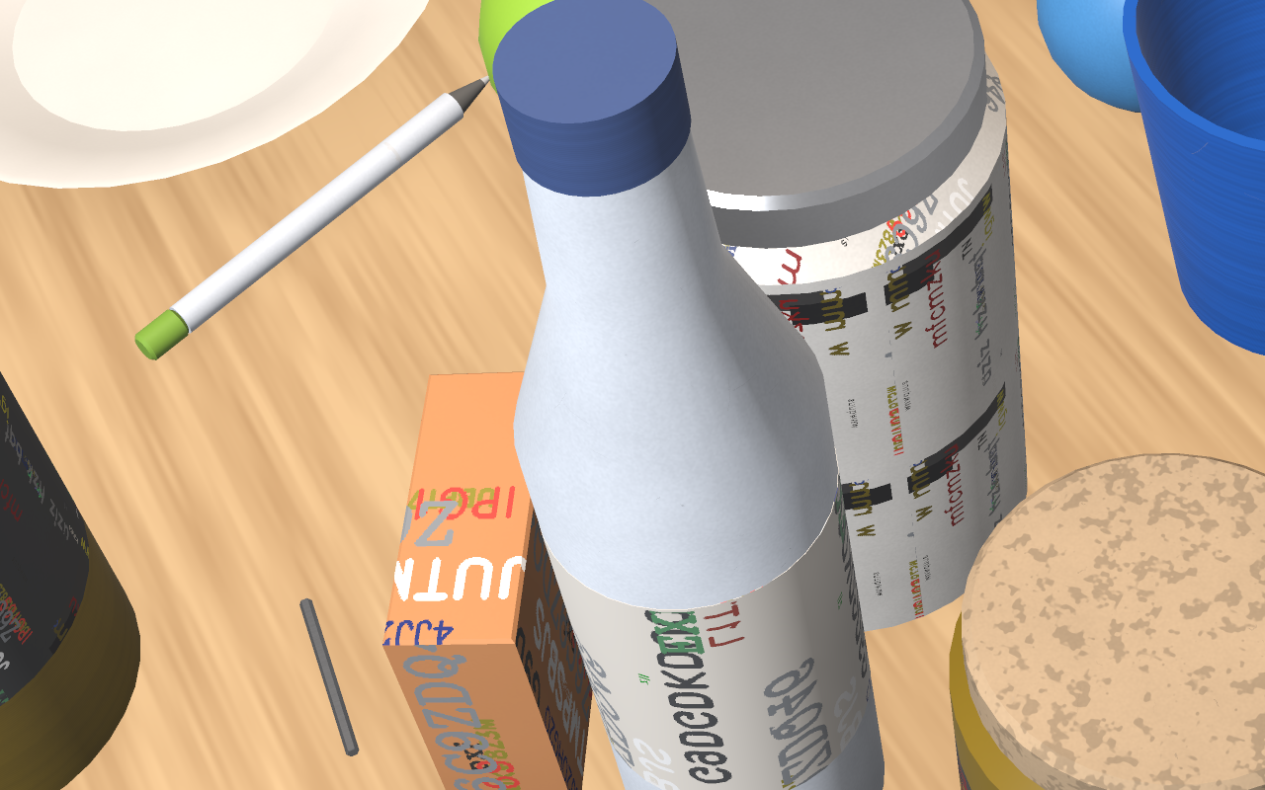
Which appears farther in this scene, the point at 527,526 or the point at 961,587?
the point at 961,587

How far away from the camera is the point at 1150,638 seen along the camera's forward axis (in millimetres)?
472

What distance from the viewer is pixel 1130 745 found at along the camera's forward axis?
459mm

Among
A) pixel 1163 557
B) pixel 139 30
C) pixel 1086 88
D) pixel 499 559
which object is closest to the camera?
pixel 1163 557

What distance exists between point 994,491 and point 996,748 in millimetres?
104

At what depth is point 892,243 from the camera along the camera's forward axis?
0.49 meters

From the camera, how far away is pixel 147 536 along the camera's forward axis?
2.128ft

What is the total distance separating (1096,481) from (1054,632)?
0.04 meters

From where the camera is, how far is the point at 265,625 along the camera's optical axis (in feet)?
2.05

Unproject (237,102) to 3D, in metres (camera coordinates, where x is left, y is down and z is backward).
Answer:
(0.118, -0.088, -0.741)

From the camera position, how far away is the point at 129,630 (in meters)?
0.62

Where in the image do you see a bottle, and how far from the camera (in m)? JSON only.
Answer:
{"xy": [676, 435], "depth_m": 0.440}

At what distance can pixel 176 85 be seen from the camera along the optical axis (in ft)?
2.46

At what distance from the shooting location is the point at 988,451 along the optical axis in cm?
56.0

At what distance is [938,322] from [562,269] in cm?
11.9

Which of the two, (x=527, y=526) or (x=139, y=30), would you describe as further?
(x=139, y=30)

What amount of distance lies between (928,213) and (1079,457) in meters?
0.14

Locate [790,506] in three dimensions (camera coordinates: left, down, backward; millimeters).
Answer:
(-29, 21, -459)
